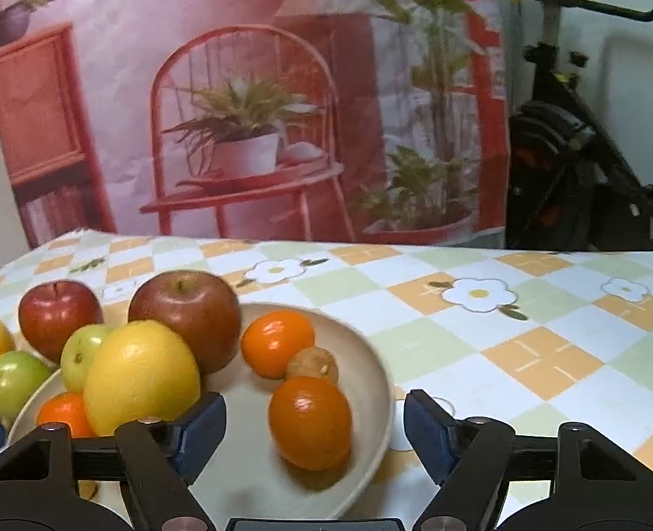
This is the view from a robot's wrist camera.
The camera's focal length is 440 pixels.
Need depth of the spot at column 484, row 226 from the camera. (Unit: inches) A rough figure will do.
The depth is 47 in.
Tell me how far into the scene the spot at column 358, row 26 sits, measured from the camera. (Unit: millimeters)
About 901 mm from the camera.
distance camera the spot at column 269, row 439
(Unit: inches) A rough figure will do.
Its depth is about 8 in.
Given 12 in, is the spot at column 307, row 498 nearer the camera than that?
yes
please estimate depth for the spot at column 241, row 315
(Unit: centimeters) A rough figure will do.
25 cm or so.
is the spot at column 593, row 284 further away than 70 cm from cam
no
